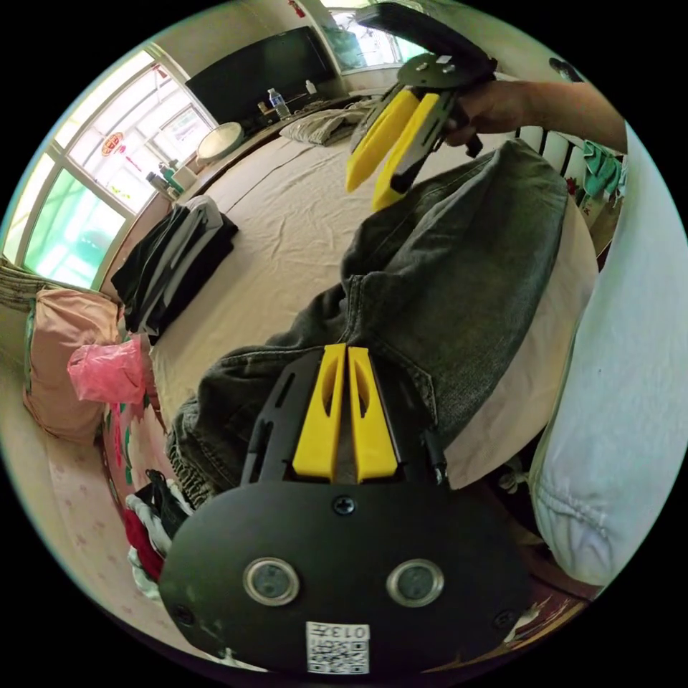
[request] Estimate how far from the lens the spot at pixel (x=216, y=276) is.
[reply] 404 mm
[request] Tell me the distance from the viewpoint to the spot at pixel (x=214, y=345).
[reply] 343 mm
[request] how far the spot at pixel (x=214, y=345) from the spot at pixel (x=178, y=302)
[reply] 218 mm
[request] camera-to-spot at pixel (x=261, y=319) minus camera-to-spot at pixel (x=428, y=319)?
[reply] 103 mm
